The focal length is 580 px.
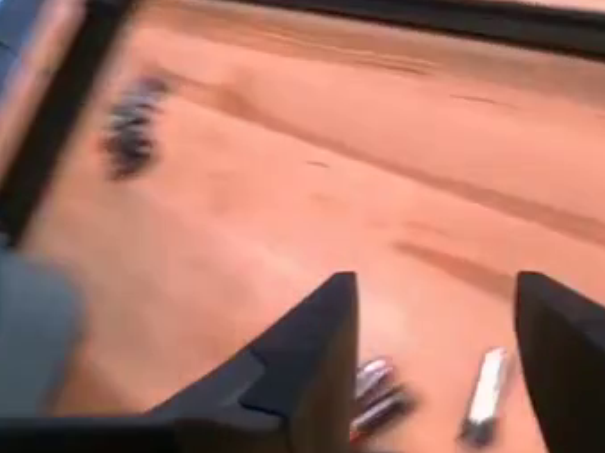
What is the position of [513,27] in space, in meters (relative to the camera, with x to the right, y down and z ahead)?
(0.124, -0.117, 0.320)

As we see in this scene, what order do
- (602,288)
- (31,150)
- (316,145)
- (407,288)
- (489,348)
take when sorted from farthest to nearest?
(31,150) → (316,145) → (407,288) → (489,348) → (602,288)

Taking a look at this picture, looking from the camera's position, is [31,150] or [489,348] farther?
[31,150]

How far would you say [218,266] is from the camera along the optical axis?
43.7 cm

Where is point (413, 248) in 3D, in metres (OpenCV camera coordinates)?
(0.066, 0.013, 0.339)

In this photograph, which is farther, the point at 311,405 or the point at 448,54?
the point at 448,54

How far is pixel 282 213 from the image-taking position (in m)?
0.411

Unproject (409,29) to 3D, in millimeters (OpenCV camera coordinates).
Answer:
(73, -134, 380)

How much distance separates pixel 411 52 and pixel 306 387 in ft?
1.126

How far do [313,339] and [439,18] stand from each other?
32.7 cm

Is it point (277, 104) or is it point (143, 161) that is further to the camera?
point (143, 161)

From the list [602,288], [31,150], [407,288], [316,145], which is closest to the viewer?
[602,288]

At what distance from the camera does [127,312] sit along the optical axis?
0.489m

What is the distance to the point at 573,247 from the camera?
0.917 ft

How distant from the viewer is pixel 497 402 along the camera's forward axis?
0.286m

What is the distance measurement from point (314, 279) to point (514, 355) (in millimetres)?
140

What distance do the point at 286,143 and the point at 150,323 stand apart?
175mm

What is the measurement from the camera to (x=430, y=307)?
0.322m

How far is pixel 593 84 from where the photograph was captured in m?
0.292

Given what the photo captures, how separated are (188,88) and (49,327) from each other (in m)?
0.222

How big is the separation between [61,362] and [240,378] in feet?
1.570

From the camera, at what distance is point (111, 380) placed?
47.9 centimetres

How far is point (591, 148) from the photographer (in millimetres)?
285
